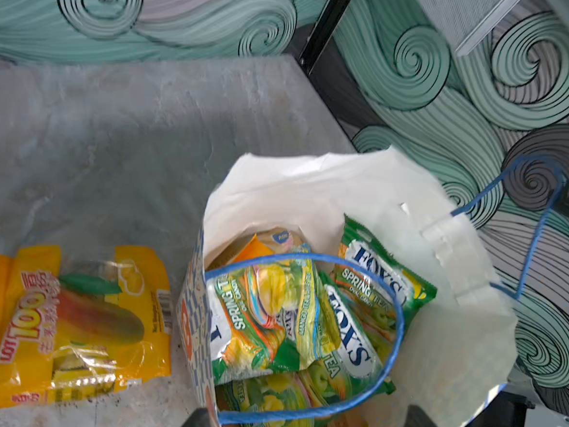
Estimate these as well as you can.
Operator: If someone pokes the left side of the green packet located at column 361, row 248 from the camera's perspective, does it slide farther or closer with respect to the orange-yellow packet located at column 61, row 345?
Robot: farther
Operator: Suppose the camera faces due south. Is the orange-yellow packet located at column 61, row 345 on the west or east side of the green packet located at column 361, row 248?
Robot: east
